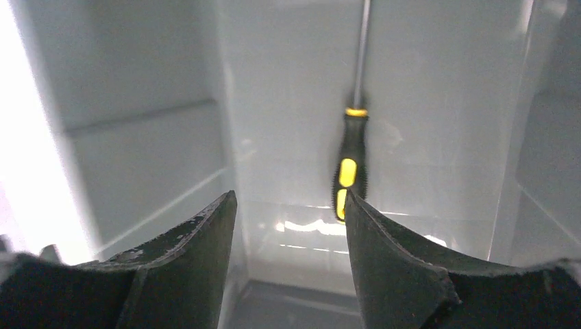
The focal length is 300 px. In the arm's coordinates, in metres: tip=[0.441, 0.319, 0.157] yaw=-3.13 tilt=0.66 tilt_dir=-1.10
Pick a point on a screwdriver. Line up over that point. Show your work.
Screwdriver: pixel (349, 170)
Going straight down, the gripper lands at: (338, 139)
Offset right in the image ≈ 0.015 m
Offset up in the image ≈ -0.020 m
Image right, in the arm's axes = (cos(yaw), sin(yaw)) = (cos(-3.13), sin(-3.13)) = (-1.000, -0.012)
Image up, in the arm's axes = (-sin(yaw), cos(yaw)) = (0.012, -1.000)
Move = offset right × image right + offset up × image up = 0.015 × (-1.000, -0.012) + (-0.020) × (0.012, -1.000) = (-0.015, 0.020) m
Goal = tip + move = (0.441, 0.319) + (-0.015, 0.020) = (0.426, 0.339) m
Distance to move = √((-0.015)² + 0.020²) = 0.025 m
Lined up before the move (within 0.02 m)? 0.025 ≥ 0.02, so no
